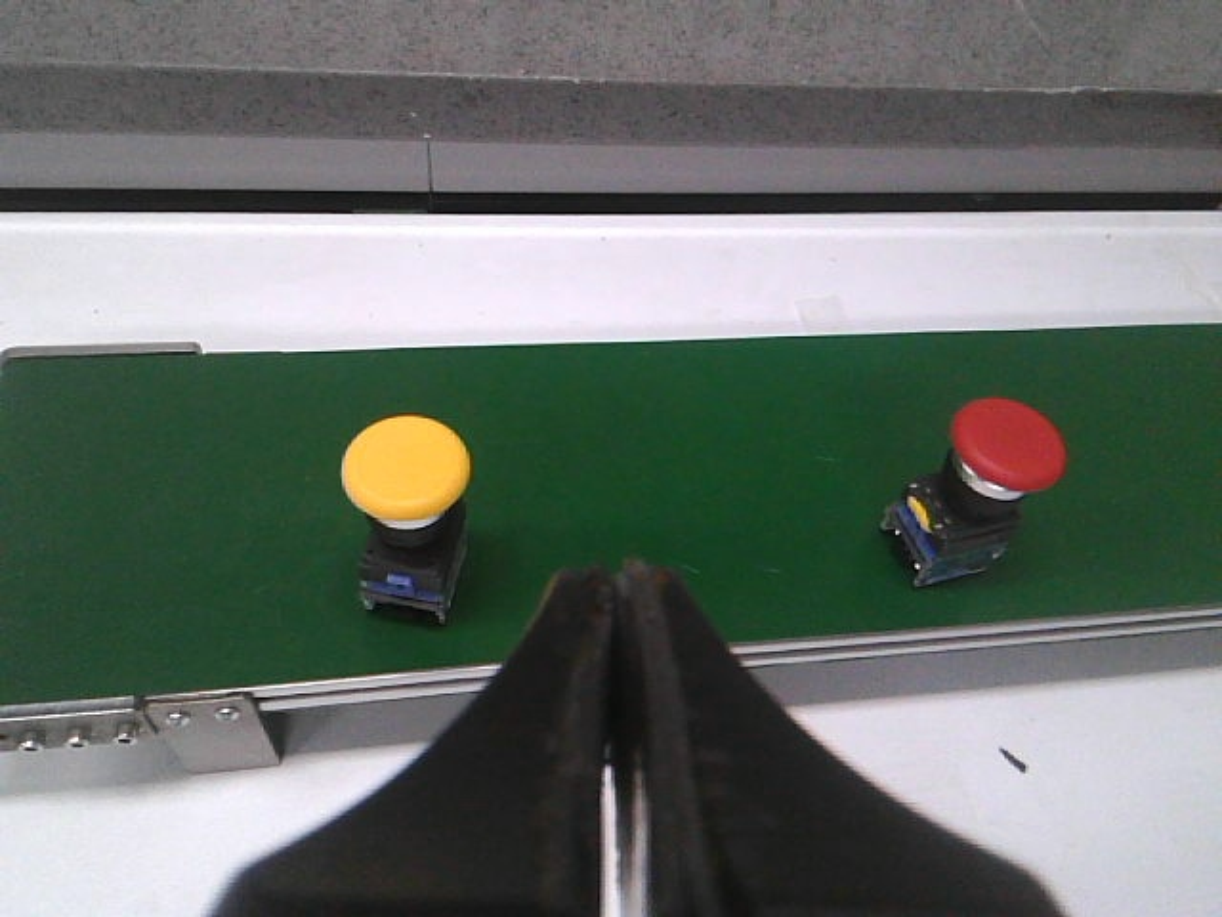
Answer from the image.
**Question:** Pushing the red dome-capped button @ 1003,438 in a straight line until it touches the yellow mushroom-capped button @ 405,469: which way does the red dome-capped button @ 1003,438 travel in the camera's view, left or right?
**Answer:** left

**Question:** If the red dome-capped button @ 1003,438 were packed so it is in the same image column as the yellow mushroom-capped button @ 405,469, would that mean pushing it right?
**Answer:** no

